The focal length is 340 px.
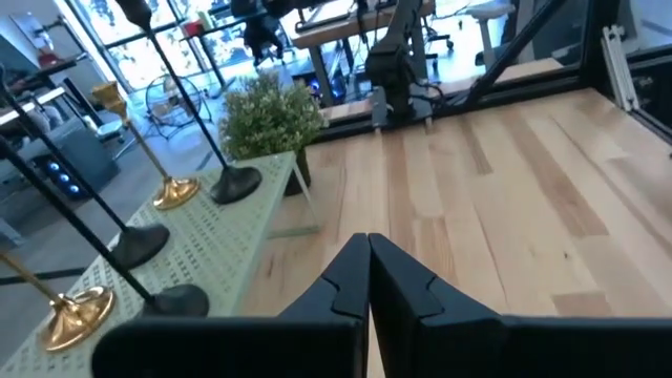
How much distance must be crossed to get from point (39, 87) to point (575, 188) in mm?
4505

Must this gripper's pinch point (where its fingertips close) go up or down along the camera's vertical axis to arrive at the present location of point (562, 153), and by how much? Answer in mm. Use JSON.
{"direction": "up", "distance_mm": 82}

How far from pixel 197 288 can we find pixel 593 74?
31.02 inches

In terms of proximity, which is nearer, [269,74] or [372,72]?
[269,74]

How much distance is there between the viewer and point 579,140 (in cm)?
55.8

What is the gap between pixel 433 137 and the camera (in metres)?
0.696

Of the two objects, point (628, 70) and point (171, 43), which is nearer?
point (628, 70)

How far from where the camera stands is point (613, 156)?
1.654 feet

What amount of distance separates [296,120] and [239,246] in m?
0.269

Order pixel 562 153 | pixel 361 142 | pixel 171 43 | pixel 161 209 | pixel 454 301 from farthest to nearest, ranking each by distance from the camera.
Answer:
pixel 171 43, pixel 361 142, pixel 562 153, pixel 161 209, pixel 454 301

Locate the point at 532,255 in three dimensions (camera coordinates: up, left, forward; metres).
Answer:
(-0.077, -0.237, 0.412)

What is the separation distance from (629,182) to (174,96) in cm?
427.4

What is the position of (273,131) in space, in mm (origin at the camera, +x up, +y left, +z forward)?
(97, 103, 543)

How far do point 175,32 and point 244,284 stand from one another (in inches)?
183.05

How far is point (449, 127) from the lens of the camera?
0.708 metres

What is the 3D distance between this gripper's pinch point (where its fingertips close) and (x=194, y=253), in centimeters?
30.9

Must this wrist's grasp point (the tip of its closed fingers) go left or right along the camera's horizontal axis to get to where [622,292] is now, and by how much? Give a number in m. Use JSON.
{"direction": "right", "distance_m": 0.282}

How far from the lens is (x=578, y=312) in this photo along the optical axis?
0.344 metres

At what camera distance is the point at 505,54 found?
25.91 inches

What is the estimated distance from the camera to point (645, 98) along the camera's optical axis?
675 mm

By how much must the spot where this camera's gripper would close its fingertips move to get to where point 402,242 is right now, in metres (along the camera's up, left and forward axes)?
(-0.052, -0.083, 0.381)

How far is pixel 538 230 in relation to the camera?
1.437 ft

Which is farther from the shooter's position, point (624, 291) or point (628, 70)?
point (628, 70)

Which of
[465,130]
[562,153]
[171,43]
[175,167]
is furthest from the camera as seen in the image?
[171,43]

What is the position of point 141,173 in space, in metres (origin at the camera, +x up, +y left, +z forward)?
(0.179, 1.850, 3.175)

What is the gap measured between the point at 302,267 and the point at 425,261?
0.179 meters

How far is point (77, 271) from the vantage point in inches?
82.73
